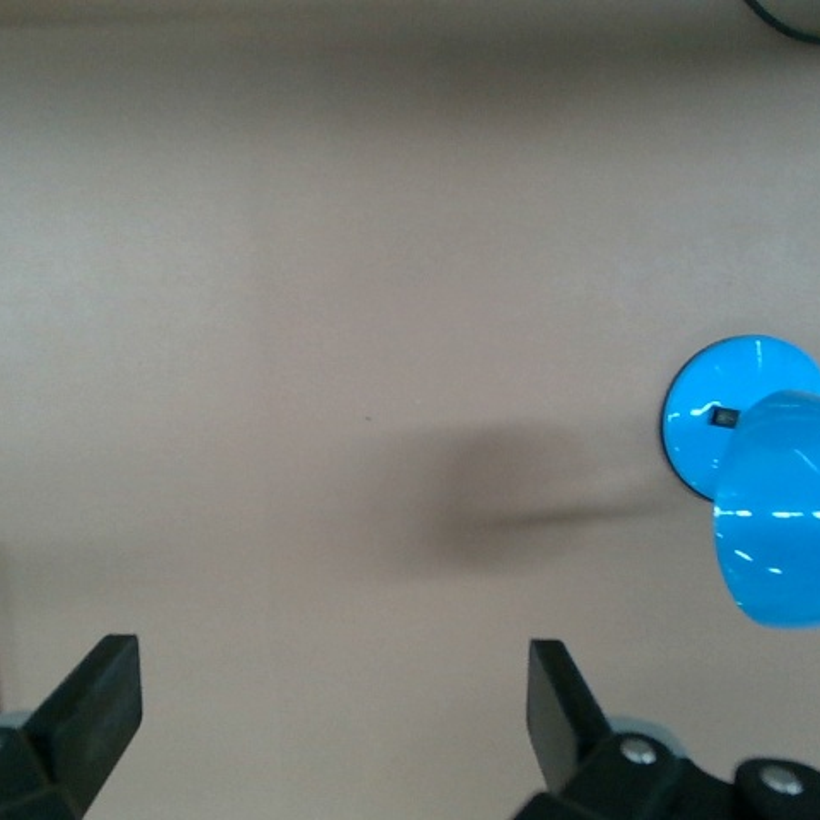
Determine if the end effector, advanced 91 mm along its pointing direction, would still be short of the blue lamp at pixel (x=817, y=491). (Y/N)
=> Y
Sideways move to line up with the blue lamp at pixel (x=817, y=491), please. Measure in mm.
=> Right 210 mm
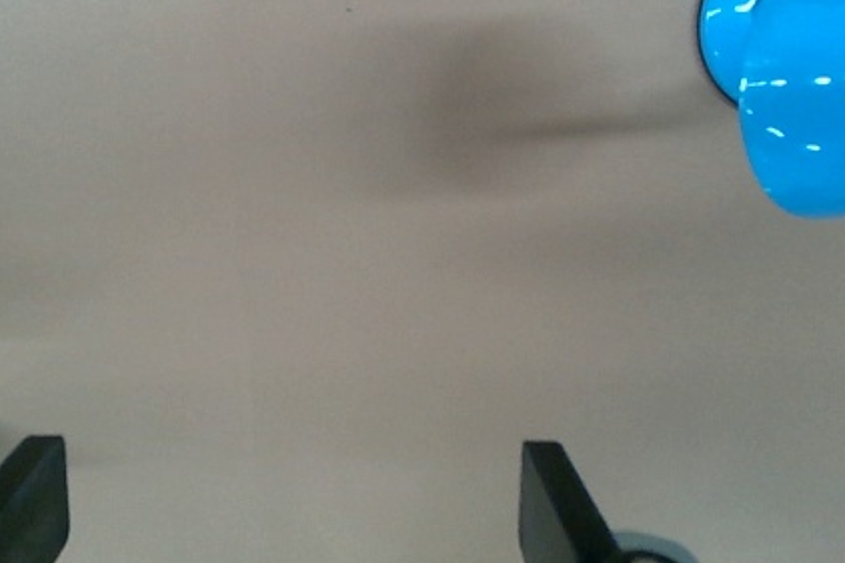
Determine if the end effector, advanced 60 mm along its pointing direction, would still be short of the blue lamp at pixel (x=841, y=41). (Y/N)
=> Y
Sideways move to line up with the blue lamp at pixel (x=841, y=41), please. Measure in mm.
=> Right 204 mm
